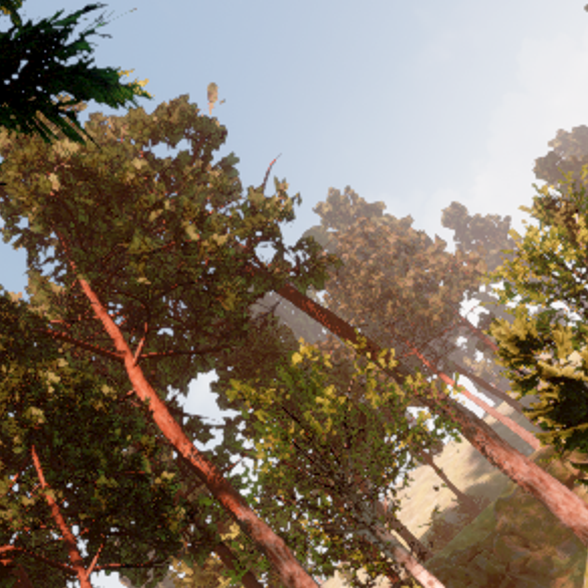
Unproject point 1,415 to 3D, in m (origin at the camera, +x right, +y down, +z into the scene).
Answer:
(-10.86, 4.45, 22.91)

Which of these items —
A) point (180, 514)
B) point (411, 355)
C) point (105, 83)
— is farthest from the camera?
point (411, 355)

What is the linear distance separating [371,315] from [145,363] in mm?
32962

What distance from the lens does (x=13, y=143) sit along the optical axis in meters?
39.7

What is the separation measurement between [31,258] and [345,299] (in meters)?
37.7

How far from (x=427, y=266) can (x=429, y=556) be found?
35.0 m

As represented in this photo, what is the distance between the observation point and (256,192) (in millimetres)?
38071

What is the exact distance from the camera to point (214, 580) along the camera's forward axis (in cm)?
5584

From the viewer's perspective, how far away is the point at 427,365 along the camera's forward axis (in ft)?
213

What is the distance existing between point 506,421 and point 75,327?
3893cm

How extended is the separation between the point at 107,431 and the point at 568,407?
15326 mm

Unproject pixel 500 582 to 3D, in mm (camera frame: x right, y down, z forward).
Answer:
(12267, 17513, 40958)

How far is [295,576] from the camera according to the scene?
23.2m

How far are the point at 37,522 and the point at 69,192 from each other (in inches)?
786

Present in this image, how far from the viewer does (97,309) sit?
1310 inches

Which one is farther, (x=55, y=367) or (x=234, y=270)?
(x=234, y=270)

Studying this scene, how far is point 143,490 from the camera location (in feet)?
76.8

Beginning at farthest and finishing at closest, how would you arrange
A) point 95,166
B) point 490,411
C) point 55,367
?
point 490,411
point 95,166
point 55,367

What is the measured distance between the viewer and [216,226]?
130 ft

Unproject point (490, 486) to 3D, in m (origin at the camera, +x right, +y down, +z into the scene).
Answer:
(20.87, 20.82, 72.93)

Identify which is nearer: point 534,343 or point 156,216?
point 534,343

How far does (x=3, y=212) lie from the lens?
123 feet

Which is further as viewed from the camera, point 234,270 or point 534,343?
point 234,270
